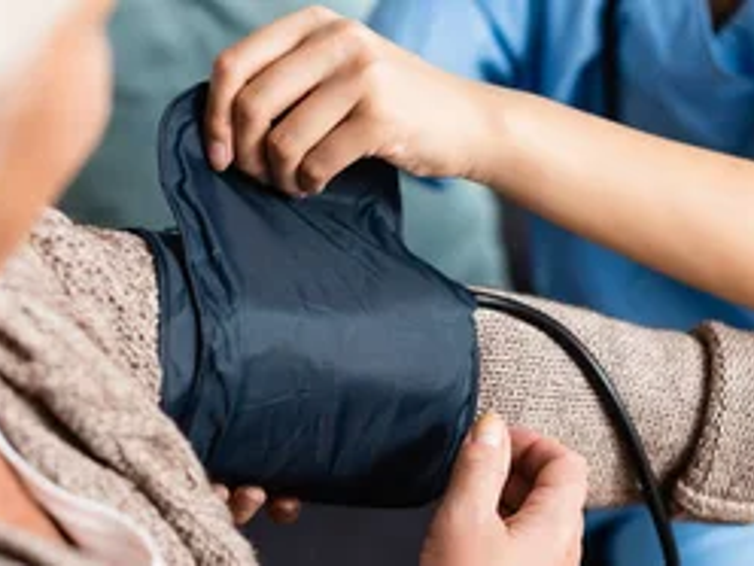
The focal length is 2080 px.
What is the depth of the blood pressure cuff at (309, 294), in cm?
84.0
